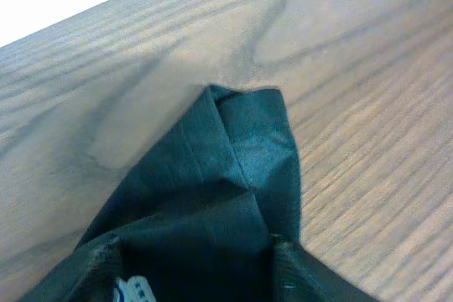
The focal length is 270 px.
Operator: Camera distance of the cloth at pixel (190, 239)?
(A) 10cm
(B) 5cm
Robot: A
